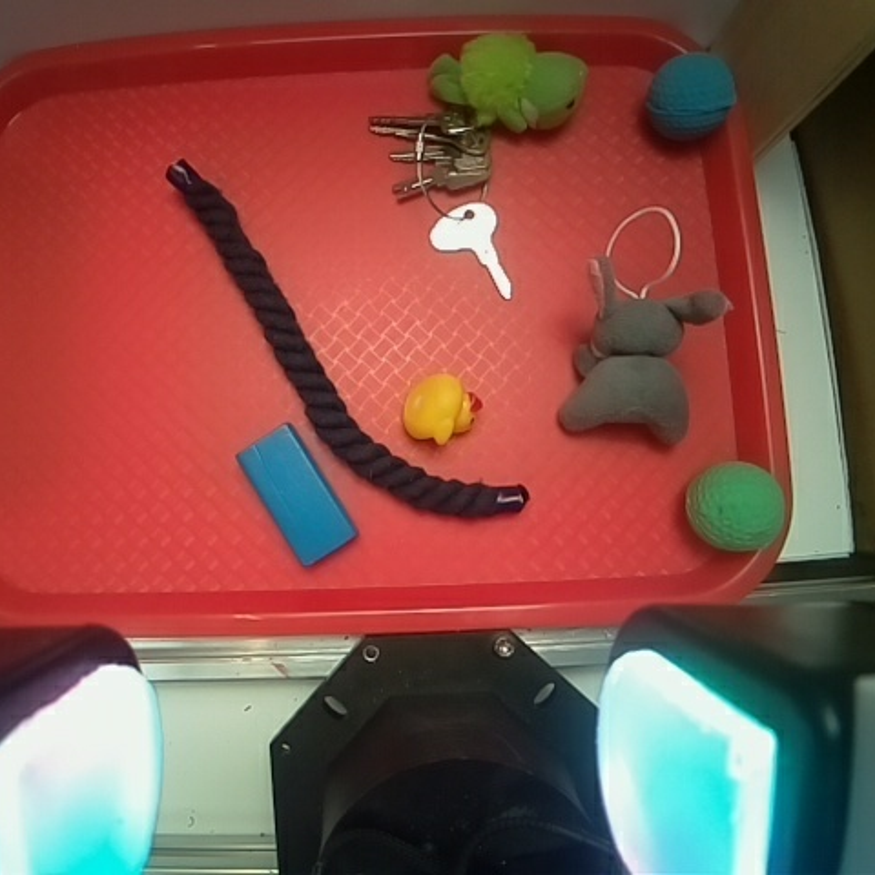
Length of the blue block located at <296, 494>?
around 6.5 cm
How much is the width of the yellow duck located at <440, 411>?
around 3.2 cm
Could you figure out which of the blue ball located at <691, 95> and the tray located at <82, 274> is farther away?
the tray
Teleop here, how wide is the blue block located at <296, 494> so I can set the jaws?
around 3.1 cm
